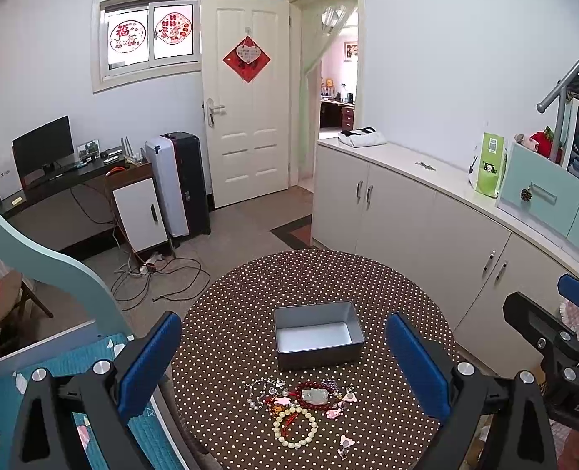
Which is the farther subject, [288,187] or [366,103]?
[288,187]

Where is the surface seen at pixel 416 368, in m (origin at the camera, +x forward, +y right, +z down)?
(0.078, 0.048, 0.050)

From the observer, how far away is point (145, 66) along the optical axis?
4.837ft

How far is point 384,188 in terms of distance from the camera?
1.18 m

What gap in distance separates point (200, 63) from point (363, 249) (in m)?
1.90

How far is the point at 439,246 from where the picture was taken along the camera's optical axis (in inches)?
40.27

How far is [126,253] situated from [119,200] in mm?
649

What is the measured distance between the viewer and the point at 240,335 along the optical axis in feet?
1.49

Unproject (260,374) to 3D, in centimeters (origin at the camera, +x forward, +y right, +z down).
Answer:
(38.7, -4.9, 23.7)

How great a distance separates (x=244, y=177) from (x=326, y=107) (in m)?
3.54

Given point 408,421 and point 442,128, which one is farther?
point 442,128

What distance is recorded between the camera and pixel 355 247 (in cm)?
149.7

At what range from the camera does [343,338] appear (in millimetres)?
448

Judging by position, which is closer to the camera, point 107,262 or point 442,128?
point 442,128

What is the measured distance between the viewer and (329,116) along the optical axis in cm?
482.9

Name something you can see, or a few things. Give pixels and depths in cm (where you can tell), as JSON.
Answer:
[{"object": "table", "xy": [388, 291], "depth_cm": 55.1}, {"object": "panelled door", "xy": [248, 112], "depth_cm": 204.4}, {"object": "empty tin", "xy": [317, 334], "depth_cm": 45.6}, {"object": "computer desk", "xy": [59, 178]}]

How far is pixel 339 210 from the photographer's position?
4.950ft

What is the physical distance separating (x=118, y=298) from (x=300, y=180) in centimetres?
222.2
